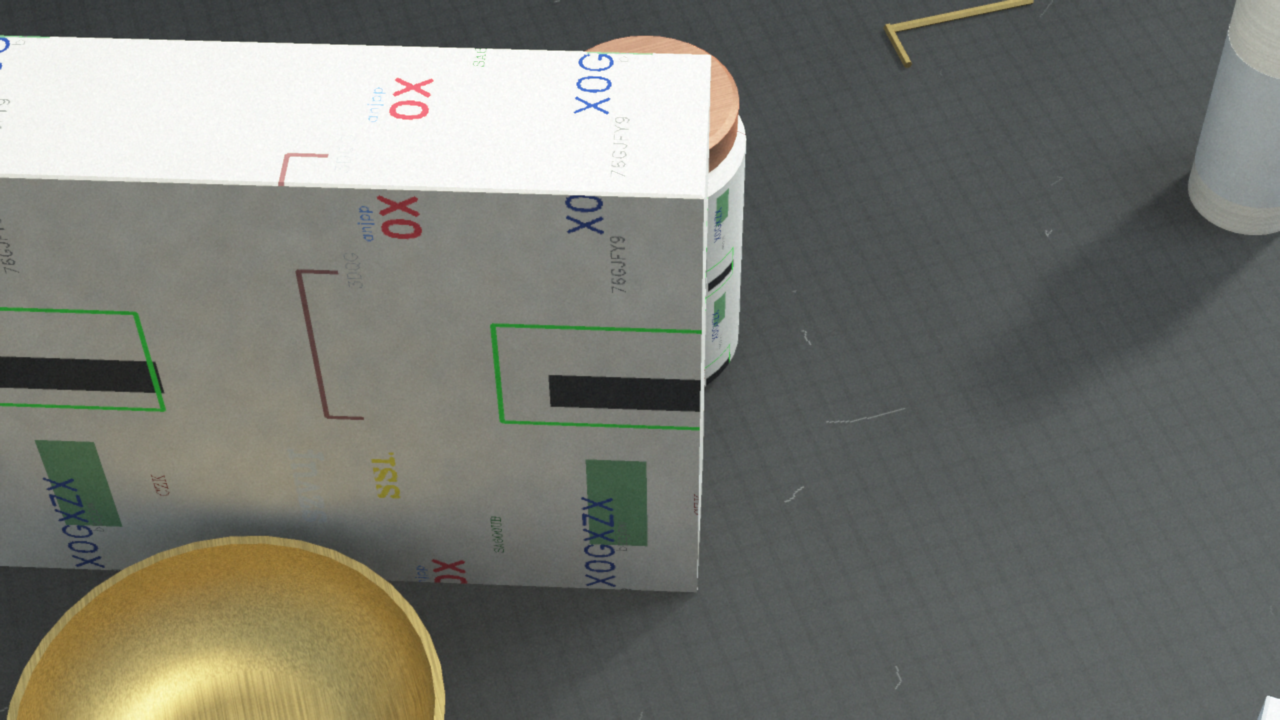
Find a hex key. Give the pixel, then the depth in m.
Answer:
(943, 19), 0.902 m

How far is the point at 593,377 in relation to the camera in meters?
0.638

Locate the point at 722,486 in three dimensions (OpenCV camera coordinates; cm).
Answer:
(2.9, 4.4, 75.2)

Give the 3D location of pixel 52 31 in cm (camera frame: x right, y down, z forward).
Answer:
(-24.7, -13.8, 90.7)

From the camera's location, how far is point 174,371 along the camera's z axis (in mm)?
646

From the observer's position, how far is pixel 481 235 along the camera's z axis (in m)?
0.593

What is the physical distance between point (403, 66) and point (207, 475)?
6.25 inches

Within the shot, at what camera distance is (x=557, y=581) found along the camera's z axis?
0.722 m

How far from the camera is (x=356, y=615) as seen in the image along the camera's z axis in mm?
695

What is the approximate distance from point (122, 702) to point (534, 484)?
15.0cm

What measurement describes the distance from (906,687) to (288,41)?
1.282 ft

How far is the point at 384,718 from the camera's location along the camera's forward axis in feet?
2.240

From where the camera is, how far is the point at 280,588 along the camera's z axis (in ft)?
2.301

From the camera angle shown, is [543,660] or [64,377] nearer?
[64,377]

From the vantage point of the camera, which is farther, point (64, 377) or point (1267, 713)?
point (64, 377)

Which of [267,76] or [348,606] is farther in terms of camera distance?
[348,606]

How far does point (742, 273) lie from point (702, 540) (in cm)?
12.4

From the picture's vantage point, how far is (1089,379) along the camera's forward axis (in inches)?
30.74
